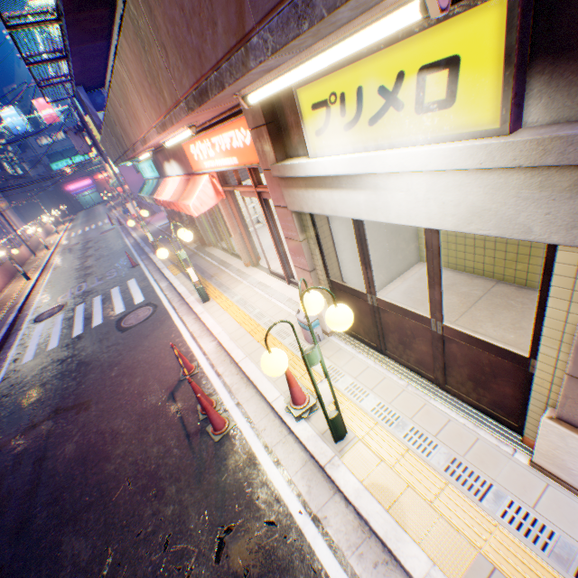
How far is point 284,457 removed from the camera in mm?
4172

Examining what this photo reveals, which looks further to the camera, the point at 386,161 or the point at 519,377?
the point at 519,377

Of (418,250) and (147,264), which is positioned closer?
(418,250)

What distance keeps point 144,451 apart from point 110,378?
114 inches

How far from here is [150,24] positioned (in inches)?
121

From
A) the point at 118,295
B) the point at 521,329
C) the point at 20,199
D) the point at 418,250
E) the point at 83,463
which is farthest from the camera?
the point at 20,199

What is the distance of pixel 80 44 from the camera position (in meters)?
8.43

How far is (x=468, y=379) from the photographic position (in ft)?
11.6

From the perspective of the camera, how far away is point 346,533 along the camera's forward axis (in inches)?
127

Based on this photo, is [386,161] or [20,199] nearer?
[386,161]

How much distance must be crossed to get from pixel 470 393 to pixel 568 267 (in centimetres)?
218

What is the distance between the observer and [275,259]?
9688mm

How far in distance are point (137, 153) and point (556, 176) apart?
29.1 ft

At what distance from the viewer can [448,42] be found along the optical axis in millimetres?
1856

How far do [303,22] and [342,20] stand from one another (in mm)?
232

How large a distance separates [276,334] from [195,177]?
16.1 feet

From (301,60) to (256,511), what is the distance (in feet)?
16.0

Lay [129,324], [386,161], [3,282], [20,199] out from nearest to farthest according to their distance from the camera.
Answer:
[386,161] → [129,324] → [3,282] → [20,199]

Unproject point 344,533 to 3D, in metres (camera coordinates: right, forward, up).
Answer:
(0.62, 3.24, -2.74)

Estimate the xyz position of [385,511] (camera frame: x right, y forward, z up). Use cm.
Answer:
(104, 314, -242)

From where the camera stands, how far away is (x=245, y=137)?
471 centimetres

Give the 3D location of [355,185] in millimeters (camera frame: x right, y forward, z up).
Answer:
(713, 3105, 1111)

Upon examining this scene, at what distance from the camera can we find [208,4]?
7.02 feet
